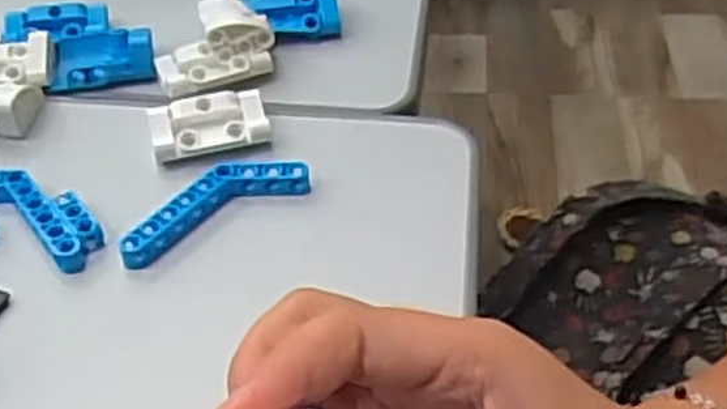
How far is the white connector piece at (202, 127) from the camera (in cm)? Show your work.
Edge pixels: (150, 136), (266, 113)
Real size ≈ 5.2 cm
Size in pixels = √((266 - 150)² + (136 - 113)²) = 118 px
Focal length ≈ 940 px
Depth = focal length × real size / size in pixels = 940 × 5.2 / 118 = 41.4 cm
